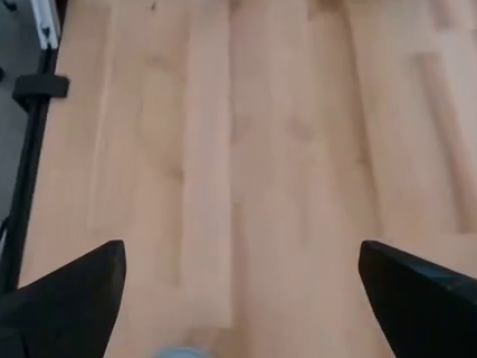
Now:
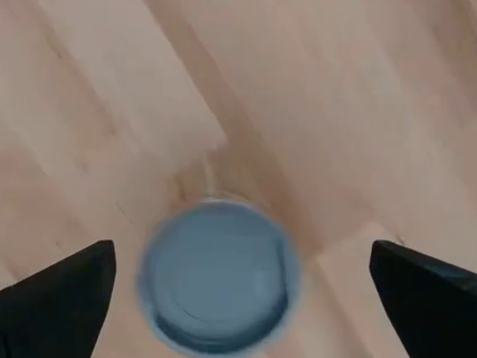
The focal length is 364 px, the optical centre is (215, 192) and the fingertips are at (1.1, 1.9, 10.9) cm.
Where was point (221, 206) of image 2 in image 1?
[204, 357]
